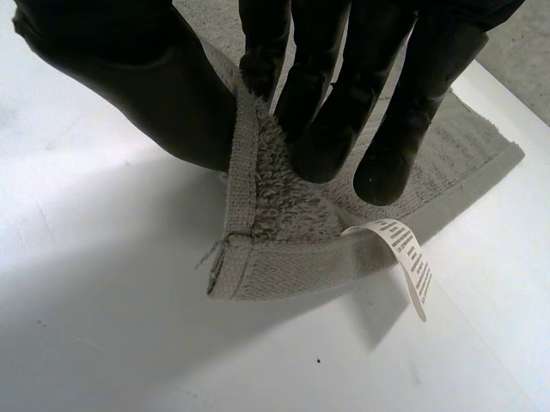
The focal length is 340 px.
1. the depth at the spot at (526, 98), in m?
0.567 m
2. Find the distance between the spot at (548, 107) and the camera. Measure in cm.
55.0 cm
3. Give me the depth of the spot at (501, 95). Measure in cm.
53.7 cm
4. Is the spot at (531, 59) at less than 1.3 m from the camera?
Yes
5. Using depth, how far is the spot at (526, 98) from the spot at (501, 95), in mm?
70 mm
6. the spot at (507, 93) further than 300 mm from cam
Yes
